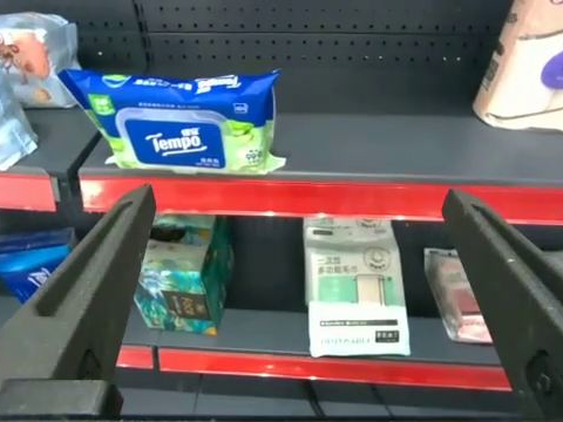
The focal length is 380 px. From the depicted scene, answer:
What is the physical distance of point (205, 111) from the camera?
1.162 ft

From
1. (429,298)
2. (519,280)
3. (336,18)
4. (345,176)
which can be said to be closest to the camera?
(519,280)

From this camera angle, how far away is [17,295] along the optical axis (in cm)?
85.8

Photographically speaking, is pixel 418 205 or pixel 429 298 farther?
pixel 429 298

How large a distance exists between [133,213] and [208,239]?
541 millimetres

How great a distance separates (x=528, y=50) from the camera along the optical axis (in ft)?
1.392

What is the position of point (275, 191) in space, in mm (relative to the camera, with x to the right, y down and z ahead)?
(-8, -21, 420)

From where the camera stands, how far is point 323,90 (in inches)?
22.78

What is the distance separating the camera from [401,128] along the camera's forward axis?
48.9 centimetres

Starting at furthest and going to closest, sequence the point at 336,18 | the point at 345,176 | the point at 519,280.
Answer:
the point at 336,18 > the point at 345,176 > the point at 519,280

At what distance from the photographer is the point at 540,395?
0.275 feet

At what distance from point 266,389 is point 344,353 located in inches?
12.72

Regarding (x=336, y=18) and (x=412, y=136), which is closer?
(x=412, y=136)

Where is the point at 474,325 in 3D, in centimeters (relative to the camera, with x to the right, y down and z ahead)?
(34.2, 20.4, 69.1)

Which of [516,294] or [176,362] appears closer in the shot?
[516,294]

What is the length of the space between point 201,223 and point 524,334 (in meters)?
0.618

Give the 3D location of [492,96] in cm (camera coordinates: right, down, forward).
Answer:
(25.3, -13.7, 47.2)

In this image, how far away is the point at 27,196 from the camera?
0.454 m

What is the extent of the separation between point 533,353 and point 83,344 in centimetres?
9.7

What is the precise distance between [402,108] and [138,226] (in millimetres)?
483

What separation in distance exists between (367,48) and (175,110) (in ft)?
1.301

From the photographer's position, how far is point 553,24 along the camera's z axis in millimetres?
401

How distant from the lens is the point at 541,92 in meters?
0.440
